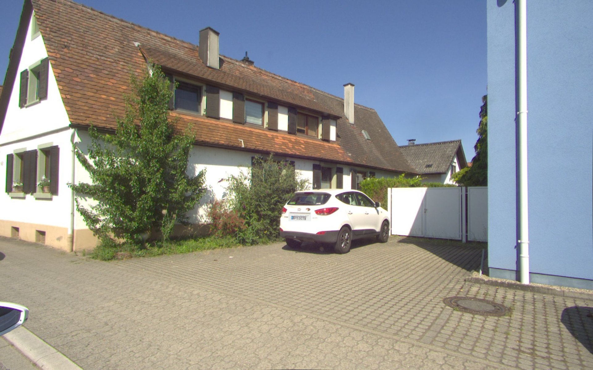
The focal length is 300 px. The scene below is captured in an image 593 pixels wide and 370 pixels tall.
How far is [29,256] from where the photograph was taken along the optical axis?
23.0ft

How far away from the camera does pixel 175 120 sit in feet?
27.7

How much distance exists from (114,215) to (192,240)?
2096mm

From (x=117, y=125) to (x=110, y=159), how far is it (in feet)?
4.75

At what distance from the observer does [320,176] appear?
13.7 m

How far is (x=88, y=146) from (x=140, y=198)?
198 centimetres

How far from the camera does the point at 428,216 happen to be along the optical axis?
11232mm

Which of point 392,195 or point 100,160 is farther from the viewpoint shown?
point 392,195

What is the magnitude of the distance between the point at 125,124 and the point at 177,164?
61.3 inches

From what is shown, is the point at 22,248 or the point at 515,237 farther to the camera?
the point at 22,248

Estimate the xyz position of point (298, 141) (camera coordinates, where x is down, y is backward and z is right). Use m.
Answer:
(-2.10, -13.49, 0.06)

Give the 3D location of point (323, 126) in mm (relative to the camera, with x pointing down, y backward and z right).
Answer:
(-3041, -14911, 1295)

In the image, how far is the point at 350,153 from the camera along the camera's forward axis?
15792mm

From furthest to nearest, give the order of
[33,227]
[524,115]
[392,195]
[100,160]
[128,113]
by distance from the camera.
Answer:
[392,195], [33,227], [128,113], [100,160], [524,115]

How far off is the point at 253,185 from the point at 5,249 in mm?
6865

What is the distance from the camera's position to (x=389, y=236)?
33.4ft

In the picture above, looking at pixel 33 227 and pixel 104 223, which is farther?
pixel 33 227

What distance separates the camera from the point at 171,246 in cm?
793

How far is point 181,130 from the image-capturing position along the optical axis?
31.4 ft

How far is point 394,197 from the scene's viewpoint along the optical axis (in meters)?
12.1

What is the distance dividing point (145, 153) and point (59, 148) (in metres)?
2.57

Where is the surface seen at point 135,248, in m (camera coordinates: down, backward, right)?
(1.42, -7.83, -4.17)

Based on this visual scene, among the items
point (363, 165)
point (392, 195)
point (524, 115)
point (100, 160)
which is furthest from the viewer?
point (363, 165)
